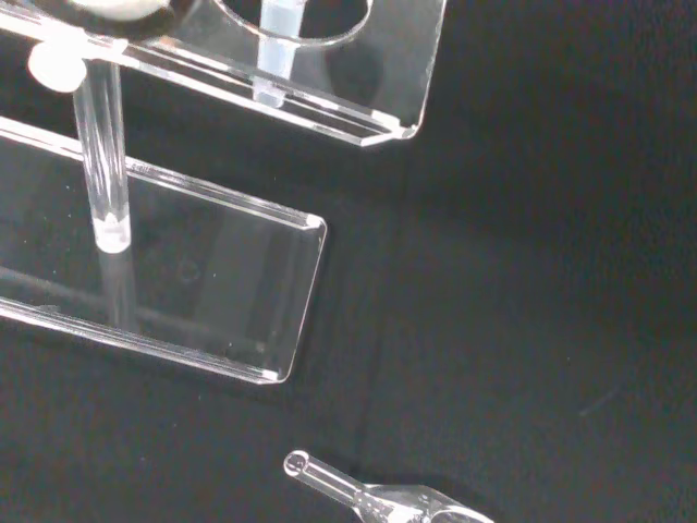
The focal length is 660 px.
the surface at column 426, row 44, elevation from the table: 0.187m
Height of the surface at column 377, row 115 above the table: 0.186m
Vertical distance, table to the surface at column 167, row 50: 0.184m
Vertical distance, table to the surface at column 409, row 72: 0.187m
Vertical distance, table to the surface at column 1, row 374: 0.000m
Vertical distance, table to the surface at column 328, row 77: 0.186m
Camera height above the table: 0.309m
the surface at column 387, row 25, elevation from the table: 0.186m
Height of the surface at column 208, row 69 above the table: 0.183m
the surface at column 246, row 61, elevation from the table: 0.186m
